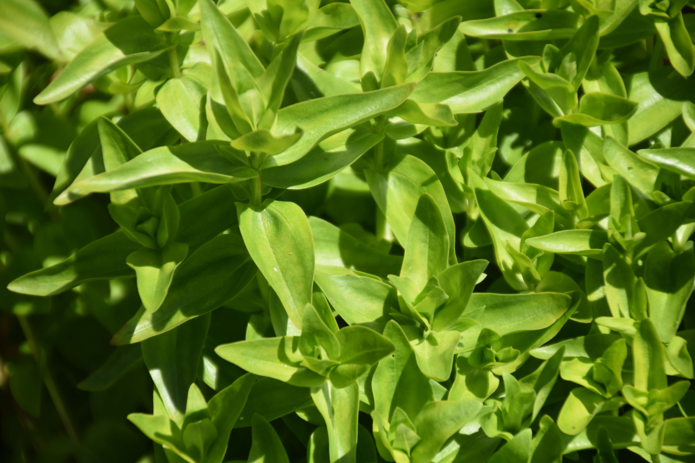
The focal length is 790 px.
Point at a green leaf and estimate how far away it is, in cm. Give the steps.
Location: (120, 247)
Edge pixels: (14, 291), (233, 207)
Apparent size = sqrt((233 - 14)^2 + (291 - 207)^2) = 235 px
Real size: about 6.7 cm
Distance = focal length * real size / apparent size = 790 * 6.7 / 235 = 22.5 cm
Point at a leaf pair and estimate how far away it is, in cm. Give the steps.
Location: (311, 352)
Edge pixels: (222, 357), (392, 348)
Apparent size = sqrt((392 - 222)^2 + (357 - 348)^2) = 170 px
Real size: about 4.5 cm
Distance = focal length * real size / apparent size = 790 * 4.5 / 170 = 20.9 cm
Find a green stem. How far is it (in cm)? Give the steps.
Location: (48, 382)
Edge pixels: (19, 315), (76, 444)
Apparent size = sqrt((76 - 19)^2 + (444 - 315)^2) = 141 px
Real size: about 4.7 cm
Distance = focal length * real size / apparent size = 790 * 4.7 / 141 = 26.3 cm
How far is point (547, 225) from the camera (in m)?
0.23
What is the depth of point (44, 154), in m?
0.26
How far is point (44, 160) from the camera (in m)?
0.26
